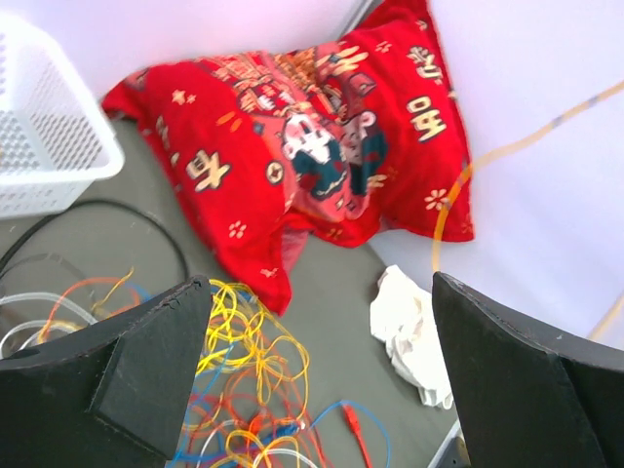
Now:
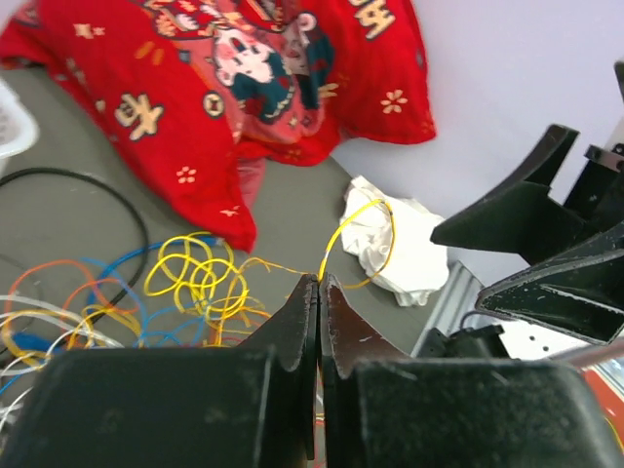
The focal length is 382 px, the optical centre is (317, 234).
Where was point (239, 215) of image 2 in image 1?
[276, 278]
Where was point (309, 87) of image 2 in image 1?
[360, 175]
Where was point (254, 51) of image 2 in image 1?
[318, 135]
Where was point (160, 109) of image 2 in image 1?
[227, 168]
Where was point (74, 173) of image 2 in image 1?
[137, 210]
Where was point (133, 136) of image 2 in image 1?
[197, 187]
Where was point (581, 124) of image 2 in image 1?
[623, 245]
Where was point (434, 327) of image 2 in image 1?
[458, 436]
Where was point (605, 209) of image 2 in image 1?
out of view
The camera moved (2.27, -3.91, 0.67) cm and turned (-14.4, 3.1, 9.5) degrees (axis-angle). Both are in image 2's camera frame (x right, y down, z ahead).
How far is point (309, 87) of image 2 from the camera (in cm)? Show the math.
Match in image 1: (360, 175)
Lens distortion: small
Without the rotation = (360, 175) rotated by (14.4, -3.1, -9.5) degrees = (322, 66)
Disparity in y = 66 - 87 = -21 px
Pixels from centre = 66 - 234 = -168 px
Depth = (focal length * move down - pixels from centre * move ahead) / disparity = (382 * (-3.91) - (-168) * 0.67) / (-21) = (-1493.62 - (-112.56)) / (-21) = -1381.06 / (-21) = 65.8 cm
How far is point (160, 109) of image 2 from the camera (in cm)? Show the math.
Match in image 1: (227, 168)
Lens distortion: small
Without the rotation = (227, 168) rotated by (14.4, -3.1, -9.5) degrees = (178, 81)
Disparity in y = 81 - 109 = -28 px
Pixels from centre = 81 - 234 = -153 px
Depth = (focal length * move down - pixels from centre * move ahead) / disparity = (382 * (-3.91) - (-153) * 0.67) / (-28) = (-1493.62 - (-102.51)) / (-28) = -1391.11 / (-28) = 49.7 cm
